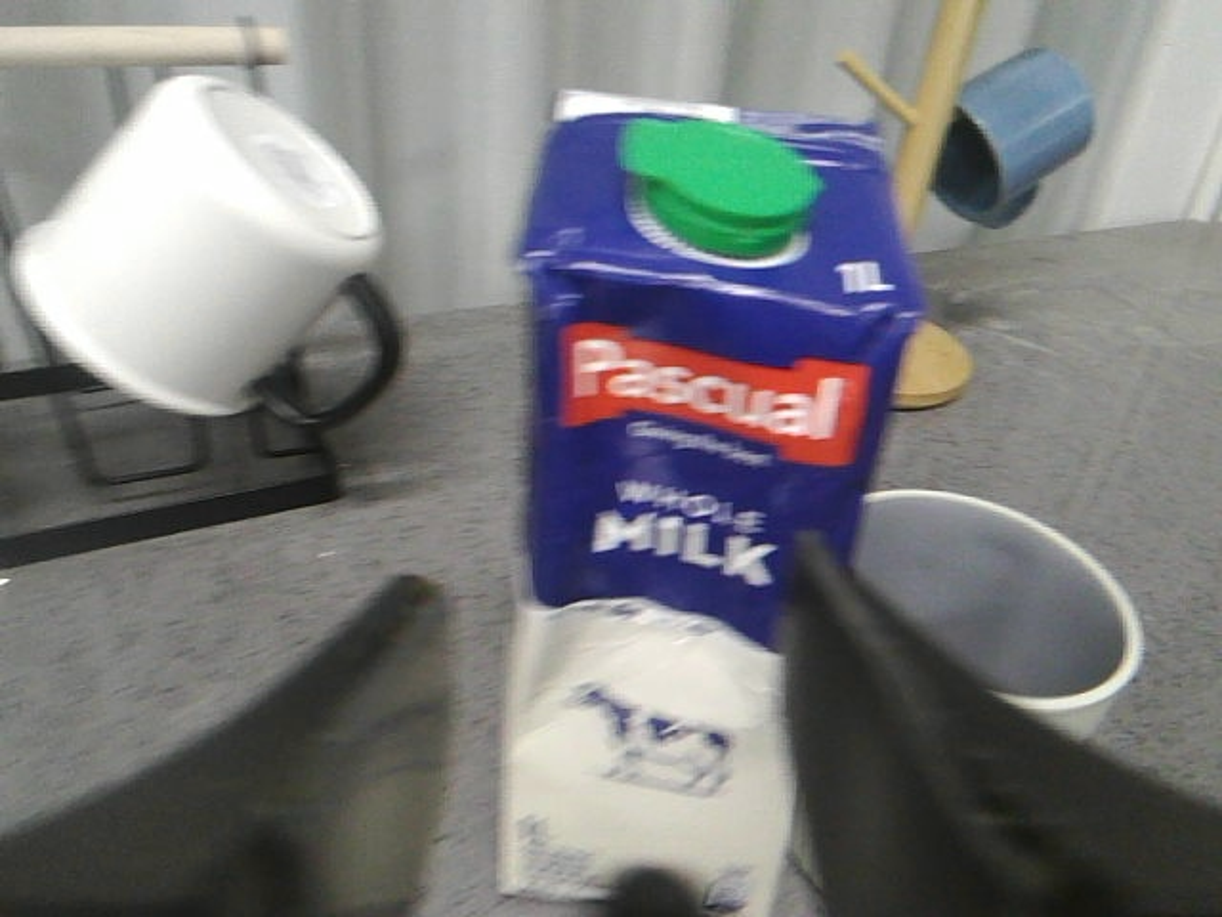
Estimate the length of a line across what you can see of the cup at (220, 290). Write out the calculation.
Physical size ≈ 11.1 cm
Endpoints: (130, 392), (339, 156)
Size in the image = √((339 - 130)² + (392 - 156)²) = 315 px
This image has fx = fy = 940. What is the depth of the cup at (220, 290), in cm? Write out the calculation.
Distance = focal length × physical size / size in the image = 940 × 11.1 / 315 = 33.1 cm
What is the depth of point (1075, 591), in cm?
26.5
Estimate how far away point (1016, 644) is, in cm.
27.8
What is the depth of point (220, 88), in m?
0.31
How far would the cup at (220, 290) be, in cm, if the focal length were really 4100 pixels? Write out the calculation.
Distance = focal length × physical size / size in the image = 4100 × 11.1 / 315 = 144.5 cm
